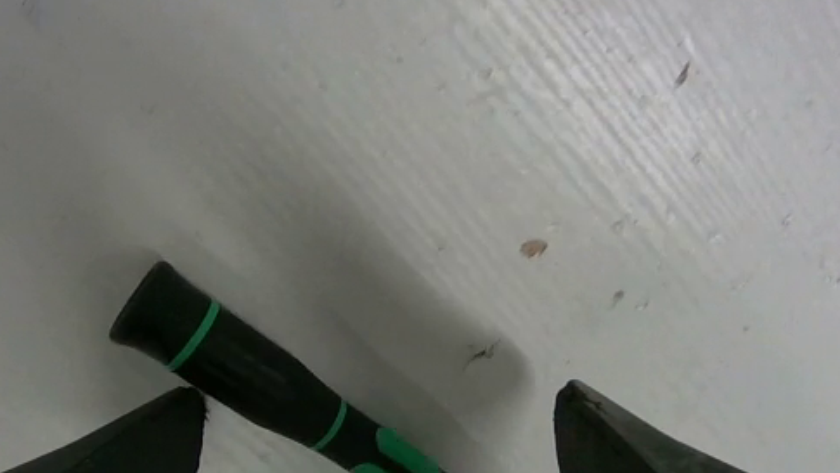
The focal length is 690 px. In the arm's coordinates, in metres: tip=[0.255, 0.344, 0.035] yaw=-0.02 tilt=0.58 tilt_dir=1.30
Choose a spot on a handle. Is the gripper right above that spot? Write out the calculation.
Handle: at (172, 321)
Spot straight below the gripper: (372, 384)
Offset right in the image ≈ -0.038 m
Offset up in the image ≈ 0.022 m
Image right, in the arm's axes = (cos(yaw), sin(yaw)) = (cos(-0.02), sin(-0.02)) = (1.000, -0.020)
Image up, in the arm's axes = (-sin(yaw), cos(yaw)) = (0.020, 1.000)
Move = offset right × image right + offset up × image up = -0.038 × (1.000, -0.020) + 0.022 × (0.020, 1.000) = (-0.038, 0.023) m
Target = tip + move = (0.255, 0.344) + (-0.038, 0.023) = (0.217, 0.367) m
Distance to move = √((-0.038)² + 0.023²) = 0.044 m
Lined up (within 0.02 m)? 0.044 ≥ 0.02, so no
